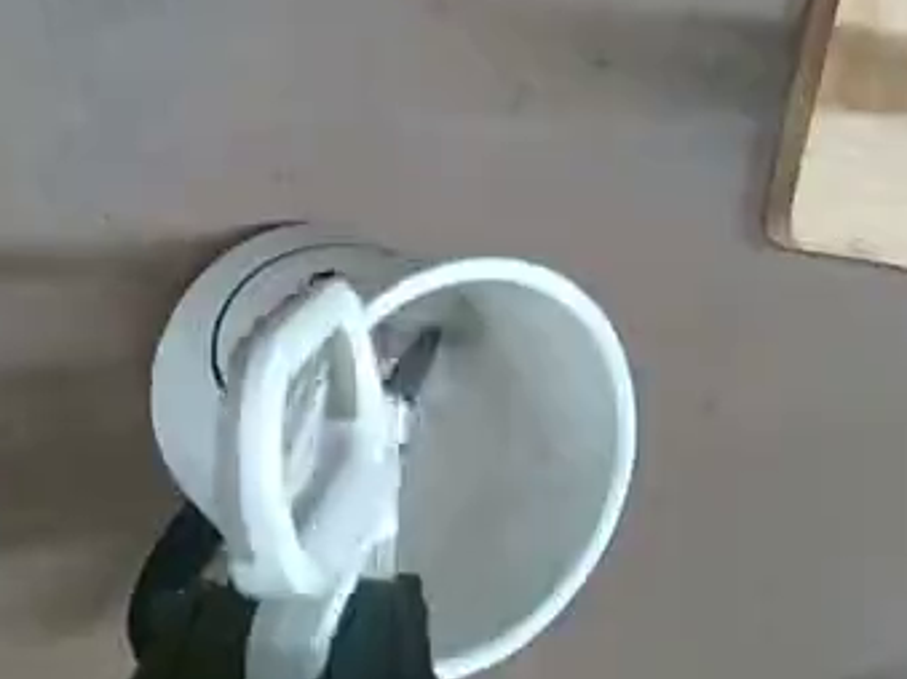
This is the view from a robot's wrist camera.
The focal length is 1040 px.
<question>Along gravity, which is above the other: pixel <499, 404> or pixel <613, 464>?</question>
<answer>pixel <613, 464></answer>
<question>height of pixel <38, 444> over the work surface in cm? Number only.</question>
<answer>0.0</answer>
